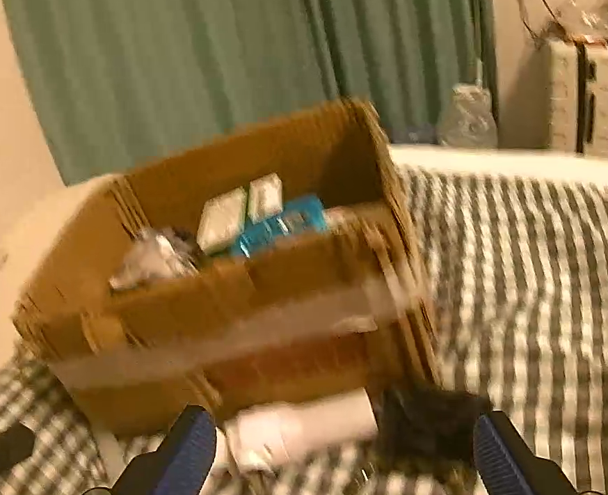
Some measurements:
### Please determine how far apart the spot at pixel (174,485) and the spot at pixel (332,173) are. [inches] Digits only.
14.4

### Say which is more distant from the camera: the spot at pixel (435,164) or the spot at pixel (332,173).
spot at pixel (435,164)

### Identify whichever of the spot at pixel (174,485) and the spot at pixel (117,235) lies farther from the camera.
spot at pixel (117,235)

